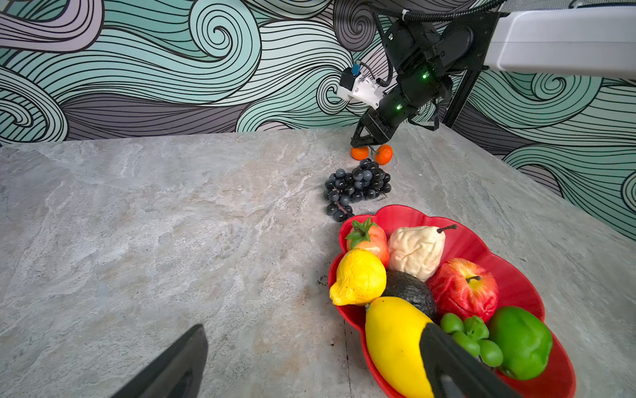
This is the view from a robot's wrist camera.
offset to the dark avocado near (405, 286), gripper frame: Right 10.1 cm, down 10.1 cm, forward 11.9 cm.
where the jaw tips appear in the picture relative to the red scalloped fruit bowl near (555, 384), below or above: Above.
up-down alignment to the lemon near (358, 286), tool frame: Down 8.0 cm.
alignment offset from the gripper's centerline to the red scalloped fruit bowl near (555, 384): Right 22.5 cm, down 14.6 cm.
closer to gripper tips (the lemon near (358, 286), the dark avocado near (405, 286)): The lemon.
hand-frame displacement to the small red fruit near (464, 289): Right 16.5 cm, down 10.1 cm, forward 11.5 cm.
